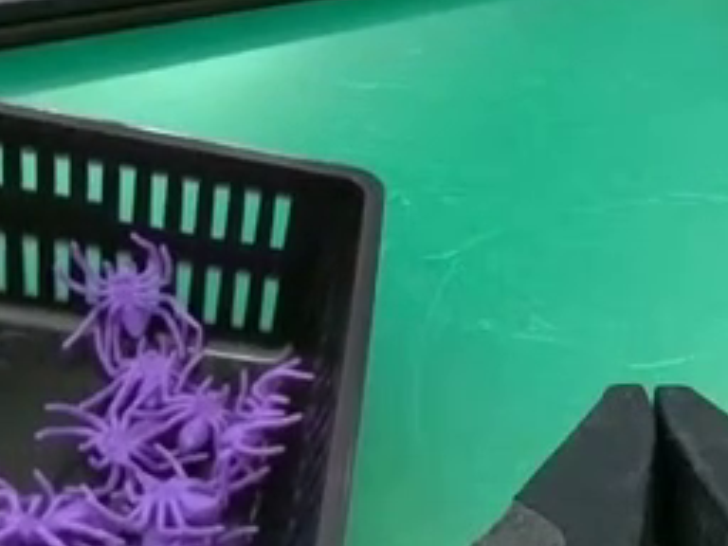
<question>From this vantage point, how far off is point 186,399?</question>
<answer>22.3 centimetres</answer>
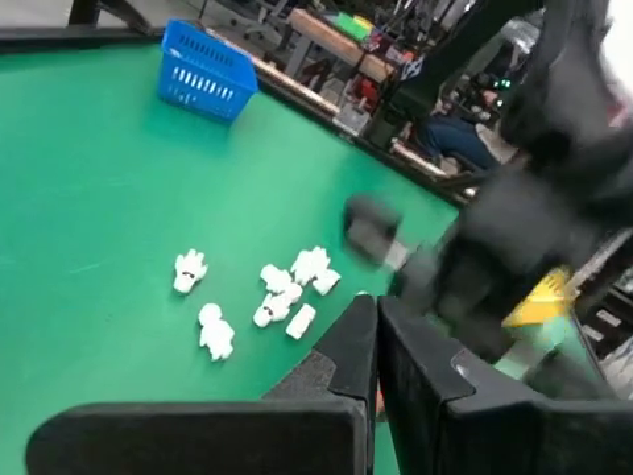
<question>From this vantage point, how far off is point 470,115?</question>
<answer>242.3 centimetres</answer>
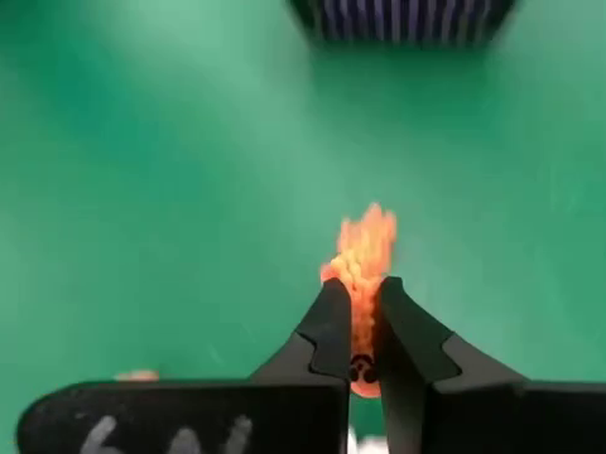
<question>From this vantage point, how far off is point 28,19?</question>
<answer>25.0 centimetres</answer>
